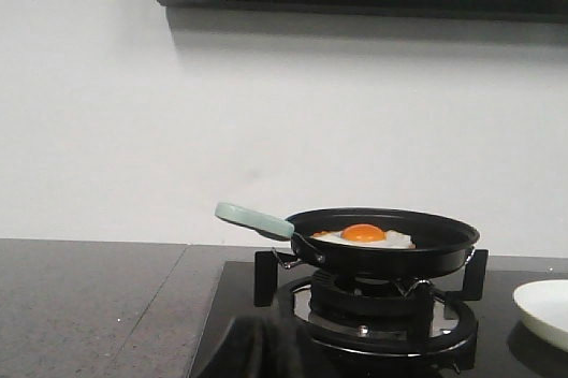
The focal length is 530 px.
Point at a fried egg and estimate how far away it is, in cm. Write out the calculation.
Location: (360, 235)
Edge pixels: (324, 231), (410, 240)
Span in the image = sqrt((410 - 324)^2 + (240 - 231)^2) = 86 px
Physical span: about 8.4 cm
Distance from the camera = focal length * physical span / span in the image = 530 * 8.4 / 86 = 51.8 cm
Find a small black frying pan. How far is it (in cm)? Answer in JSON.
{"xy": [438, 262], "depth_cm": 39.5}
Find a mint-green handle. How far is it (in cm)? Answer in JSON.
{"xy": [272, 226], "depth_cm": 38.4}
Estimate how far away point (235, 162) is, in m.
0.734
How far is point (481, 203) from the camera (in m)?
0.750
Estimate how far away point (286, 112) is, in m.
0.718
